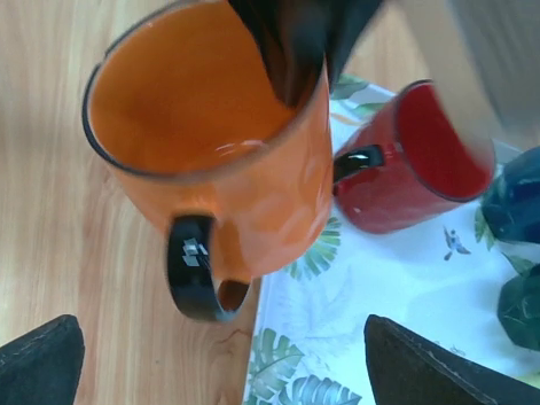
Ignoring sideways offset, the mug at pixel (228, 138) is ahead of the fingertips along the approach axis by 10 centimeters.
